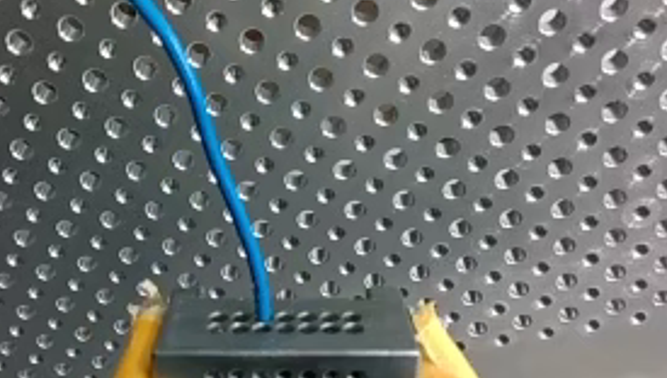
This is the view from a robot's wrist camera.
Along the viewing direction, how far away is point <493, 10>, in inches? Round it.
That's 10 inches.
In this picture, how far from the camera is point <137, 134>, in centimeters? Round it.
I'd estimate 28 centimeters.
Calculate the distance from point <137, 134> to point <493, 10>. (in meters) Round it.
approx 0.14 meters
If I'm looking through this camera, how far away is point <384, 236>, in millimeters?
Approximately 310 millimeters.
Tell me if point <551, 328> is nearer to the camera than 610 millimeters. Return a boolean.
true
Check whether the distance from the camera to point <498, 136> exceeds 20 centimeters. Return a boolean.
true
